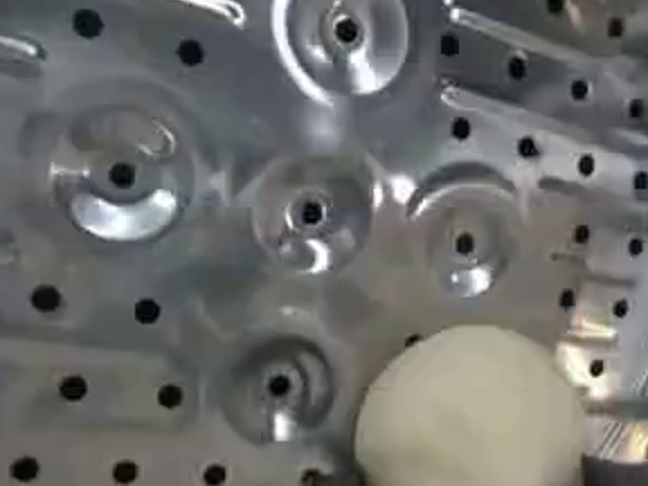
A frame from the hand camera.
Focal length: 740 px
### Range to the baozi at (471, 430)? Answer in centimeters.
19.4

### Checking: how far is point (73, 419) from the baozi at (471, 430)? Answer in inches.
4.2

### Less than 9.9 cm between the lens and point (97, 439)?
No.

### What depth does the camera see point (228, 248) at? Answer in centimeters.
20.9

